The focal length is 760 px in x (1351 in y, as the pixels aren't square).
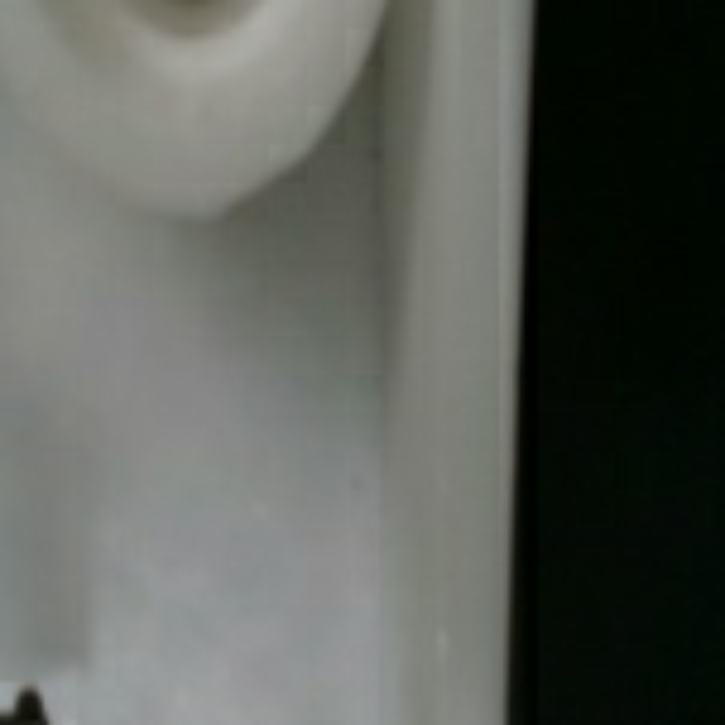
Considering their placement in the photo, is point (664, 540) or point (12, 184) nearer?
point (12, 184)

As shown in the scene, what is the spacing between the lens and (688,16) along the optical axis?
0.282 feet

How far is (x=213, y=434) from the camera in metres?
0.089

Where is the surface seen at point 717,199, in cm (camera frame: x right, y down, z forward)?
(4.1, -1.1, 9.1)

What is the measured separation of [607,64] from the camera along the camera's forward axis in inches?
3.36

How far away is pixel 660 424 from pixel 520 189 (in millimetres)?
26

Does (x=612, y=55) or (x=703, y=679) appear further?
(x=703, y=679)

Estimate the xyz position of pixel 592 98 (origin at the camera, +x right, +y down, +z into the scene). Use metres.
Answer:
(0.025, -0.016, 0.086)

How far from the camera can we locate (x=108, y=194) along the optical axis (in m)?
0.080

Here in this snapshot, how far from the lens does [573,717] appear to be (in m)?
0.105

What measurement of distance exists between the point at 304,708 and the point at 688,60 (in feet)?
0.209

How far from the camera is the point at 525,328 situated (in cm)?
9.1

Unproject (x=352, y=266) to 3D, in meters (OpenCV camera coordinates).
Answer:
(-0.001, -0.006, 0.087)

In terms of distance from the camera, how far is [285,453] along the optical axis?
91 millimetres

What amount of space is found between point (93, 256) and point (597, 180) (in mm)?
57

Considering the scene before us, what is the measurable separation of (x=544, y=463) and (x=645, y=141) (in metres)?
0.024

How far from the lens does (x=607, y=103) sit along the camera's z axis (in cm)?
8.6

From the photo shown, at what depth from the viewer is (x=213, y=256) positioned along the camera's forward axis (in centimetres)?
8.4

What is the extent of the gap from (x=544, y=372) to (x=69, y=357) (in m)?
0.056
